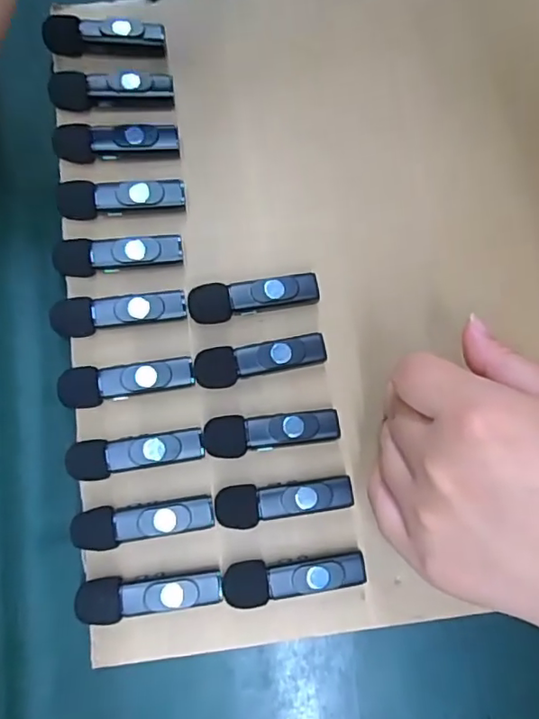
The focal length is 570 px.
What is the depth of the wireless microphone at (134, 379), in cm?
27.8
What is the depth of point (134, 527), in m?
0.258
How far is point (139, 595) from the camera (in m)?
0.251
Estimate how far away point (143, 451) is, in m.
0.264
